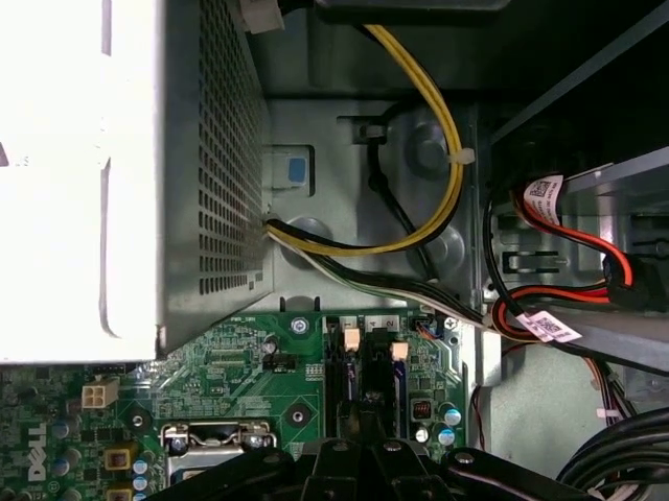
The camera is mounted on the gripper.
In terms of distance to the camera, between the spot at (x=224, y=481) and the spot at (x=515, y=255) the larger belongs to the spot at (x=515, y=255).
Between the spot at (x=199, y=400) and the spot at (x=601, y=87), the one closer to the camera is the spot at (x=601, y=87).
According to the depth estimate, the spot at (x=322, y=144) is 8.4in from the camera.
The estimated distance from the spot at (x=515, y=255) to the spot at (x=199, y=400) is 6.7in.
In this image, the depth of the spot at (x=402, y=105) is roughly 8.3in.
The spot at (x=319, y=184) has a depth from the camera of 8.3in.
